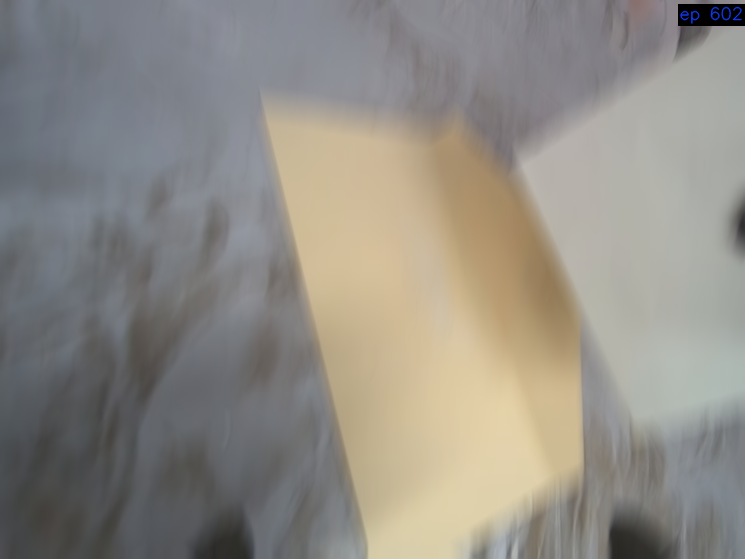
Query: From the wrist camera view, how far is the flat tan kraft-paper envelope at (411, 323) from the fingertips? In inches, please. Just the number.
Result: 4.9
